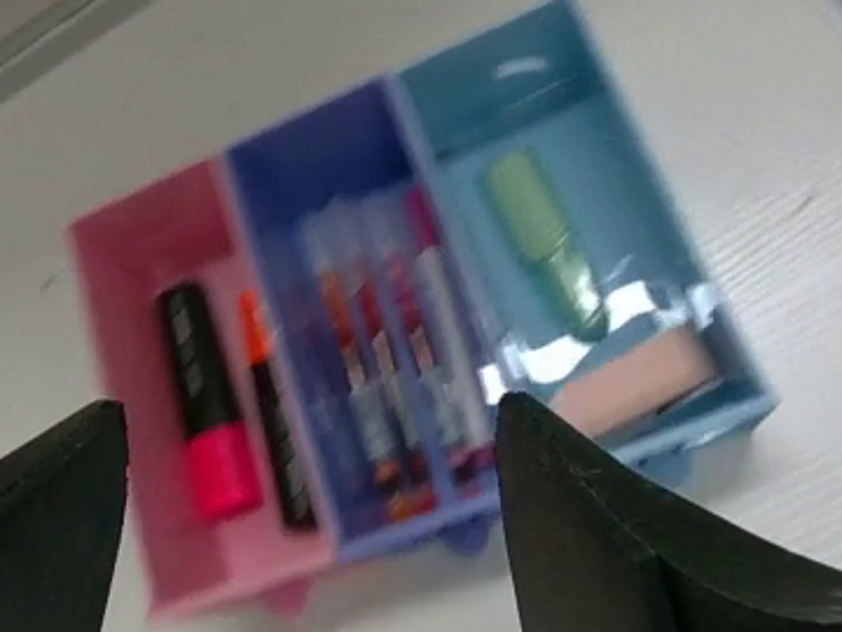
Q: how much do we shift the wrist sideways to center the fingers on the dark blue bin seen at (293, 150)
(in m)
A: That's 0.014 m to the left.
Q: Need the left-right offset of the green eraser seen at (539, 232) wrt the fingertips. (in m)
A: Close to 0.086 m to the right.
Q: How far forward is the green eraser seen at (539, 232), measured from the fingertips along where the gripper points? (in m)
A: Looks like 0.181 m.
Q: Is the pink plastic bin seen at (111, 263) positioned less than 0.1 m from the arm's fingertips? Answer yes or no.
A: No
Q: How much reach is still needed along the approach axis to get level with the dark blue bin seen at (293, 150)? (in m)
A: Roughly 0.206 m ahead of the tips.
